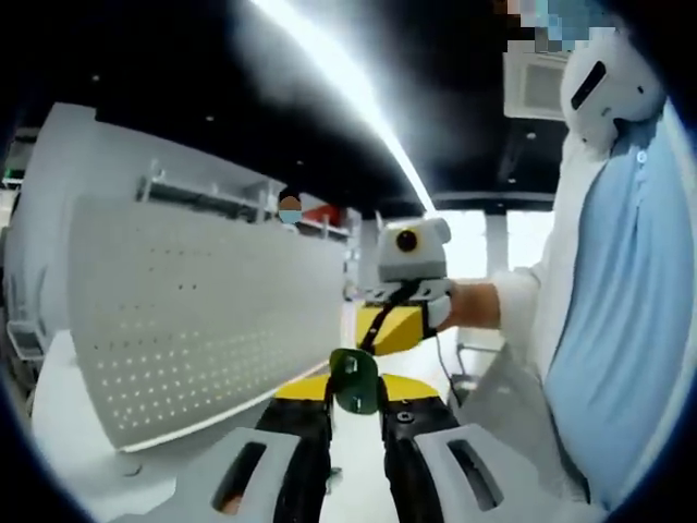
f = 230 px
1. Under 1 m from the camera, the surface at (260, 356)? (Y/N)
Y
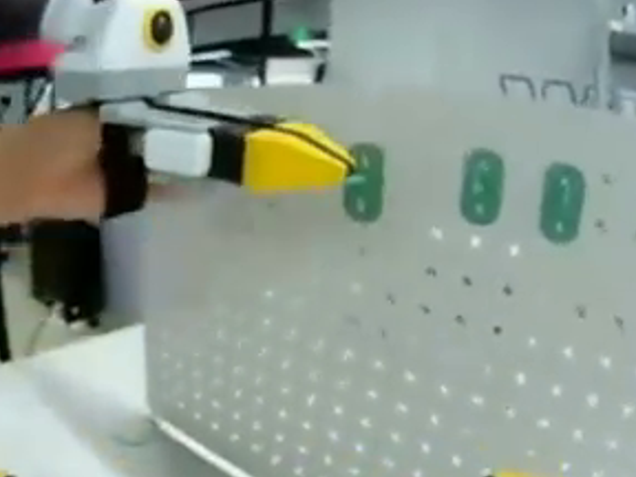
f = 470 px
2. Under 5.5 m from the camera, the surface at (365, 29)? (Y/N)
Y
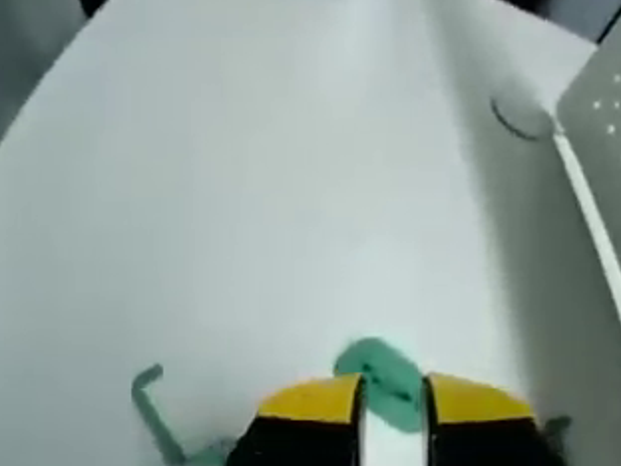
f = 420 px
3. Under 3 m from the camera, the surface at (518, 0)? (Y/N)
Y
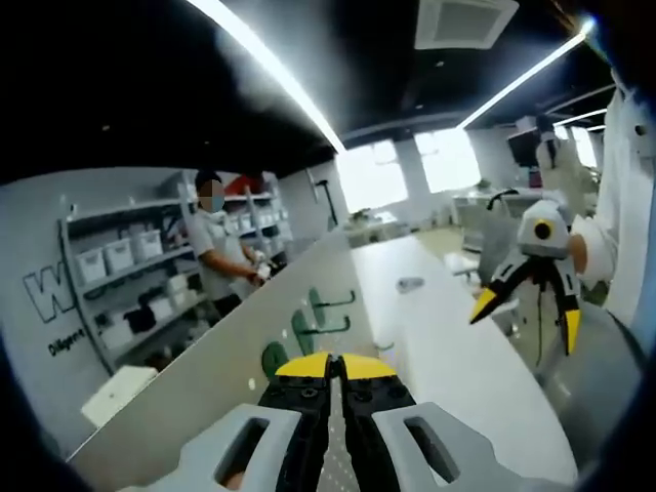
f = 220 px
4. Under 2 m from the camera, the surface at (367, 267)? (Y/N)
Y
